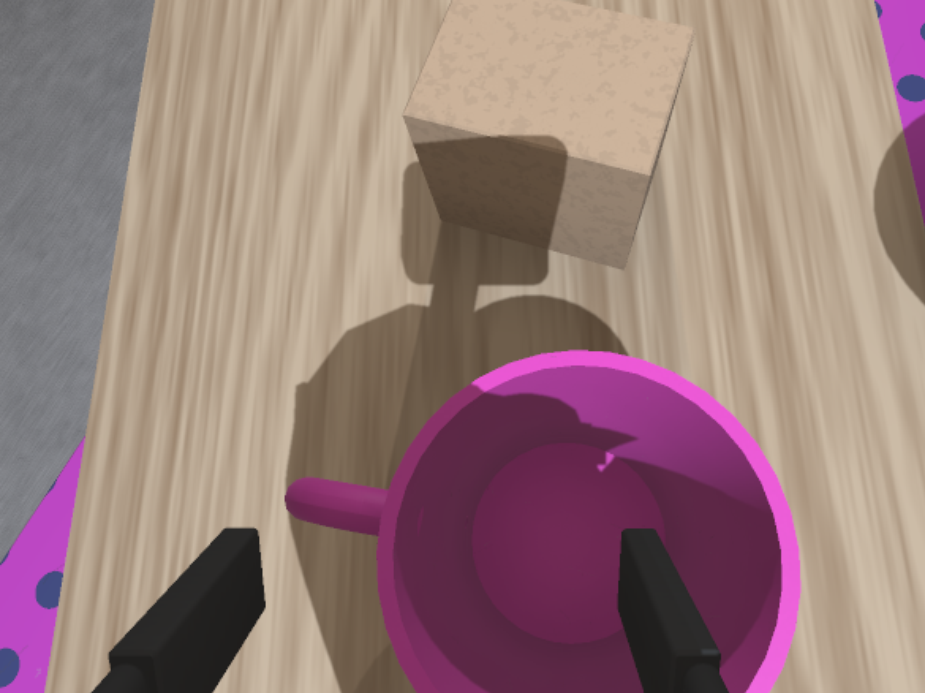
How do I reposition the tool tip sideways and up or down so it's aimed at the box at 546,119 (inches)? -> Right: 1.0 inches, up: 3.6 inches.
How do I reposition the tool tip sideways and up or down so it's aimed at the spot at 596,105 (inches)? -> Right: 1.6 inches, up: 3.8 inches.
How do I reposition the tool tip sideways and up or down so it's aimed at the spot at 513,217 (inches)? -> Right: 0.6 inches, up: 2.5 inches.
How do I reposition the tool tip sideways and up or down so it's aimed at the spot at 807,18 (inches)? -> Right: 5.7 inches, up: 5.9 inches.
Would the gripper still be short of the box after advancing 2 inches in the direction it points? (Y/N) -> Y.
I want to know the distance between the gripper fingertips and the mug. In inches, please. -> ~4.2 inches.
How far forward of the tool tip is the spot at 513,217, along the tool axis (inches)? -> ~5.2 inches.
